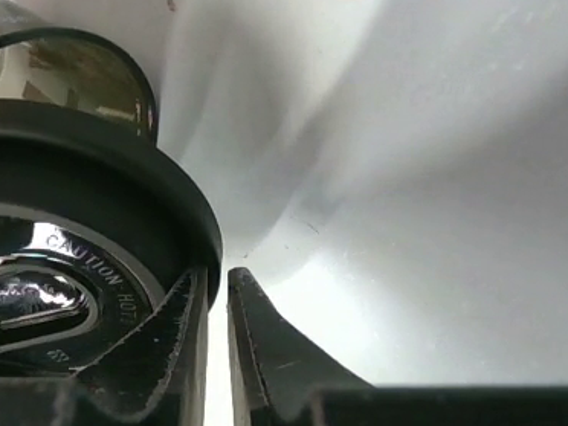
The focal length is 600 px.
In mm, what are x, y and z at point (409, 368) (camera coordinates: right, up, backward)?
(32, -40, -158)

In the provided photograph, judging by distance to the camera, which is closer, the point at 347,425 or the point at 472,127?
the point at 347,425

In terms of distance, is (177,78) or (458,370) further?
(177,78)

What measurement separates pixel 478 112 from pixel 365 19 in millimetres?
30

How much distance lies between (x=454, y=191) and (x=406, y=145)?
0.046ft

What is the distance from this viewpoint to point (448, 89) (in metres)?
0.122

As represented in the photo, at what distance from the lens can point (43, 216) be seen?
0.398ft

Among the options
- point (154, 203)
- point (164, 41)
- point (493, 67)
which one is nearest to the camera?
point (493, 67)

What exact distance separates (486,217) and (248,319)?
55mm

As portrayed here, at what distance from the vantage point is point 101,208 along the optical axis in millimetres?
128

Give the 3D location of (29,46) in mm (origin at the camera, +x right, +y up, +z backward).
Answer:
(-71, 47, -161)

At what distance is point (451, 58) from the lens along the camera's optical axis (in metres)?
0.119

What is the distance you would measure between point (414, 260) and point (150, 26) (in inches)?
4.00

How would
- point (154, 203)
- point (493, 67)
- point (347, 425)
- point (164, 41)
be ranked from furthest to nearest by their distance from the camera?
1. point (164, 41)
2. point (154, 203)
3. point (493, 67)
4. point (347, 425)

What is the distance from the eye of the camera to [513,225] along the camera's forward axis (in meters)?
0.124

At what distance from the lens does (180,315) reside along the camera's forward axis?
10.8 centimetres

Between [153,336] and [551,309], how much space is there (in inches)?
3.17

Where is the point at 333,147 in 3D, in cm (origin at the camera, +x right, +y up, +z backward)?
(1.2, 1.6, -14.7)

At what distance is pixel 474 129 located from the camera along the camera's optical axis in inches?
4.78

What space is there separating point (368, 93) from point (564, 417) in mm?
106

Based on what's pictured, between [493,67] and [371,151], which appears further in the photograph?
[371,151]

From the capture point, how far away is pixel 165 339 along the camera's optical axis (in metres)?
0.095

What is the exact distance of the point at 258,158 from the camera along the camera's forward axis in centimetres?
16.6
